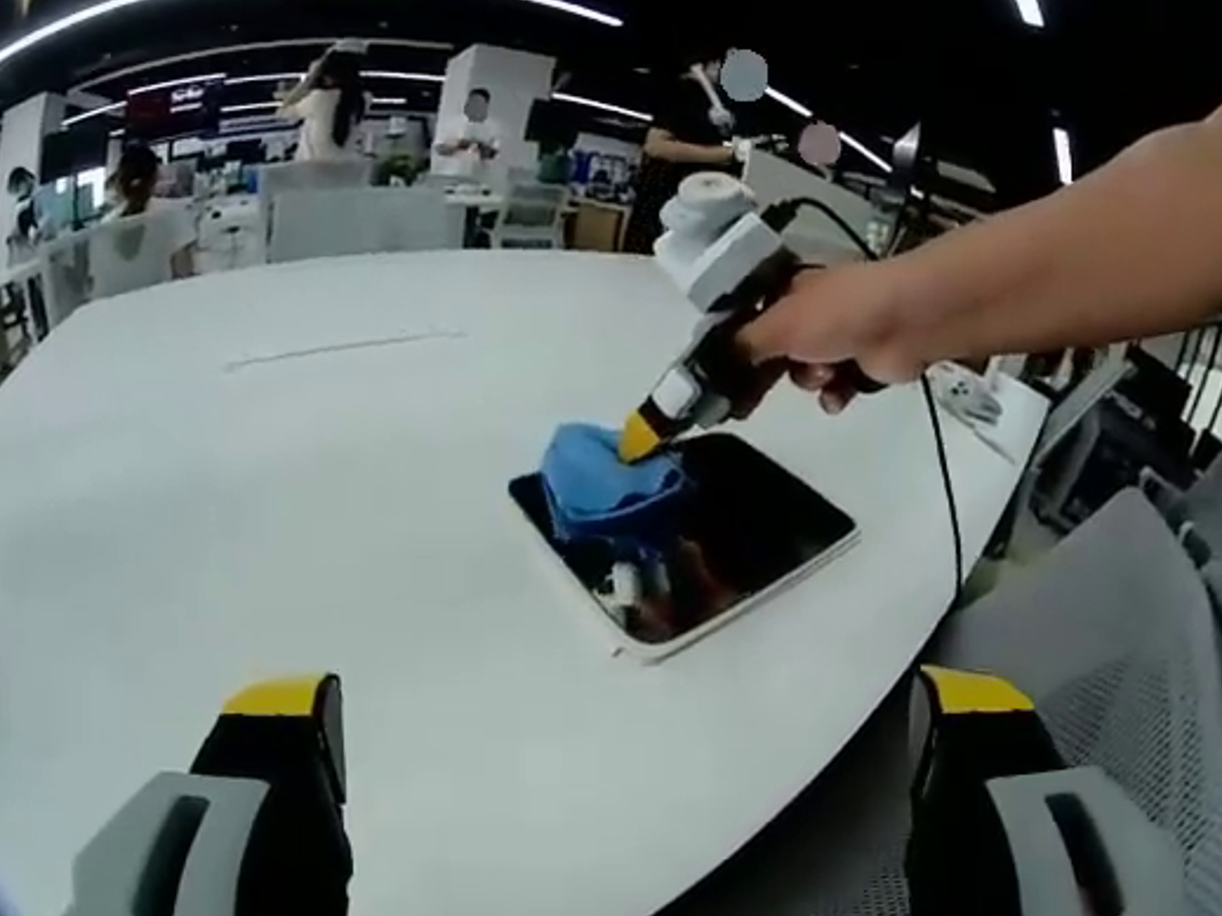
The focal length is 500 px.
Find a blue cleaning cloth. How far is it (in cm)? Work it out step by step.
Location: (608, 500)
Edge pixels: (539, 474), (674, 505)
Size in the image = sqrt((674 - 539)^2 + (505 - 474)^2) = 139 px
Physical size: about 9.8 cm
Depth = focal length * physical size / size in the image = 500 * 9.8 / 139 = 35.3 cm
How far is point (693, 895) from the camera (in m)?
0.155
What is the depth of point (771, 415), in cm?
54.7
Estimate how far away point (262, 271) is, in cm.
87.8
